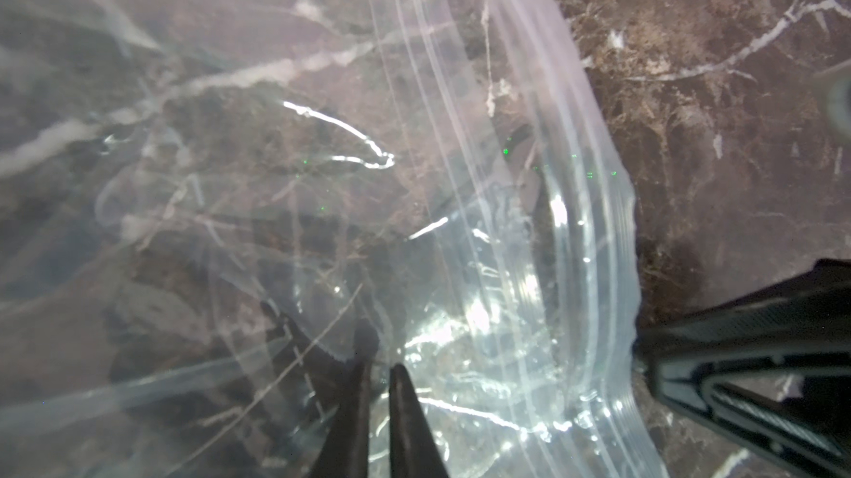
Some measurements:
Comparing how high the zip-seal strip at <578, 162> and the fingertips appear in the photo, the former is higher.
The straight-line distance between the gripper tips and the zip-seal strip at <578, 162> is 9 centimeters.
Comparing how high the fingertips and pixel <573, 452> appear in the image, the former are higher.
